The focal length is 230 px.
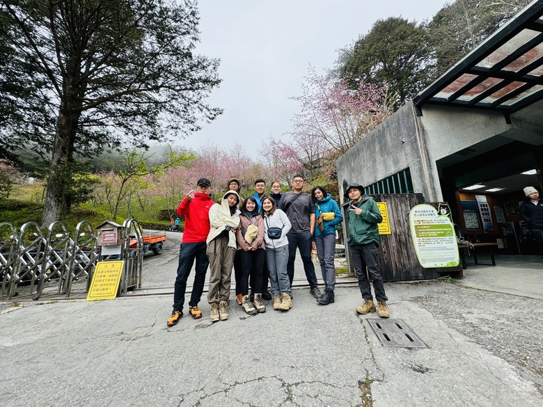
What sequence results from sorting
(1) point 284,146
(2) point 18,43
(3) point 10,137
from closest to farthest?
1. (2) point 18,43
2. (3) point 10,137
3. (1) point 284,146

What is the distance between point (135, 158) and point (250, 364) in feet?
59.1

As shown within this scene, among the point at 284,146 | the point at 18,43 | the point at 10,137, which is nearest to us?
the point at 18,43

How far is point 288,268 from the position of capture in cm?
405

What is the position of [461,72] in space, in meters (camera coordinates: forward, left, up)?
(4.30, -3.62, 2.51)

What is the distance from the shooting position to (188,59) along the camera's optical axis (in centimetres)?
1142

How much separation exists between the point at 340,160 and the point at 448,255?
616 centimetres

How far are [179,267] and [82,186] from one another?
9963 mm

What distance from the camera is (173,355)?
7.47ft

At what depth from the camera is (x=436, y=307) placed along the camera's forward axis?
3.22 m

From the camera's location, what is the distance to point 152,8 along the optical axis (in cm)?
937

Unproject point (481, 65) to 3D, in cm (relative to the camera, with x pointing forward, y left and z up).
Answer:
(436, -405, 268)

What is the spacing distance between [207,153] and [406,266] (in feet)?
92.3

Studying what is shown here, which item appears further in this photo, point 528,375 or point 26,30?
point 26,30

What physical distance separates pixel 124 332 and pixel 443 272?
589 cm

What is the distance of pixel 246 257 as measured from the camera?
3510 millimetres

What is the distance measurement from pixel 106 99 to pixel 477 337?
47.8 ft

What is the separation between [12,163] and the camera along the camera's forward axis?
12562 mm

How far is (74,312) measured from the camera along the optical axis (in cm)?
396

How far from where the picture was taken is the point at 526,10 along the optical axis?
3.29m

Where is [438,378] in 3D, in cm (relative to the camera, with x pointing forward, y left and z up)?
(171, -127, -133)

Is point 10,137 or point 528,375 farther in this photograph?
point 10,137

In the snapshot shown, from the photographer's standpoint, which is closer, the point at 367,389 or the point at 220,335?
the point at 367,389
